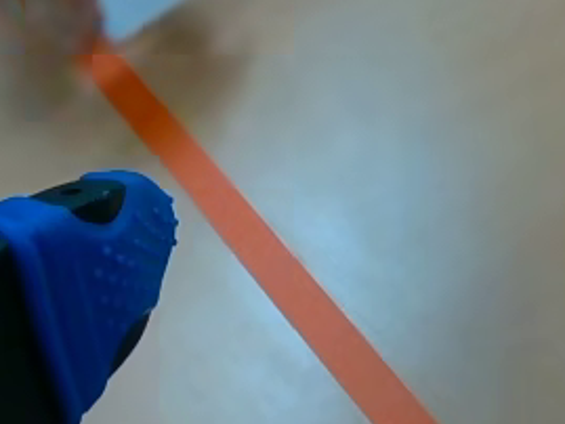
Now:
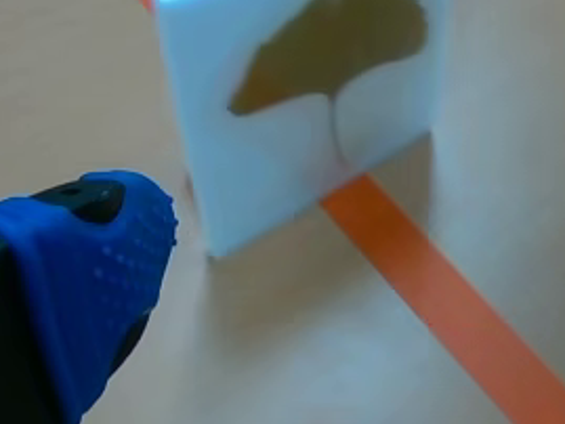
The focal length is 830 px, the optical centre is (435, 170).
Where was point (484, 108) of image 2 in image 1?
[382, 196]
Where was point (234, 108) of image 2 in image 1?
moved
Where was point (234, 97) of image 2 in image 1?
moved
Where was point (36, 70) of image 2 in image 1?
[27, 161]
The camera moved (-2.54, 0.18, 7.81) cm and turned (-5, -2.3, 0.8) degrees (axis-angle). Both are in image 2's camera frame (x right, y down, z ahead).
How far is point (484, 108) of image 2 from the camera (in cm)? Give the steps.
In image 1: (382, 196)
Lens distortion: small
Corrected for the turn = (382, 196) rotated by (5, 2.3, -0.8) degrees = (415, 124)
Disparity in x = 415 − 484 = -69 px
Pixels from centre = 415 − 435 = -20 px
Depth = (focal length × move right − pixels from centre × move ahead) ÷ disparity = (830 × (-2.54) − (-20) × 7.81) ÷ (-69) = (-2108.2 − (-156.2)) ÷ (-69) = -1952 ÷ (-69) = 28.3 cm
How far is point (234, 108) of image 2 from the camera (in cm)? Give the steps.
In image 1: it moved, so can't triangulate
Estimated depth ≈ 21.0 cm
